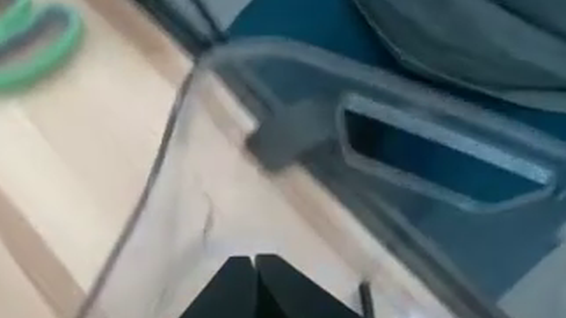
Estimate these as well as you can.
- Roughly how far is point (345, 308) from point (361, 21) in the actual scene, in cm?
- Estimated: 64.6 centimetres.
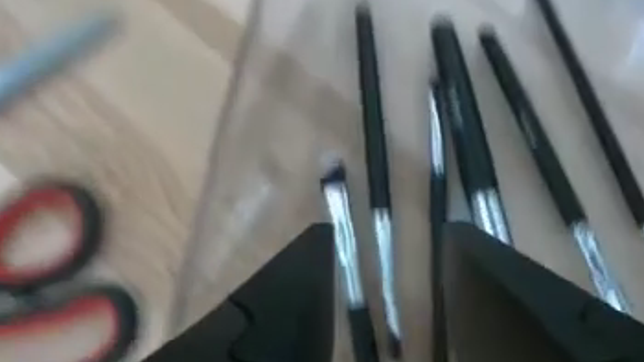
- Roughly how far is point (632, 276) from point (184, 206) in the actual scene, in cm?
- Estimated: 16.4 centimetres.
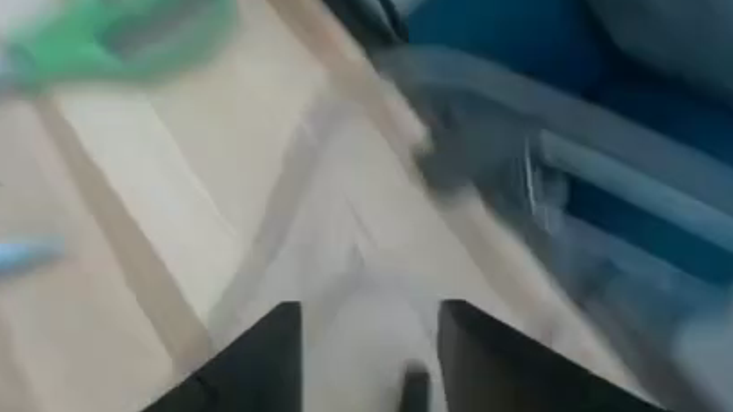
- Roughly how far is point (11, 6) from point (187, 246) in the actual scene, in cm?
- Estimated: 14.9 centimetres.
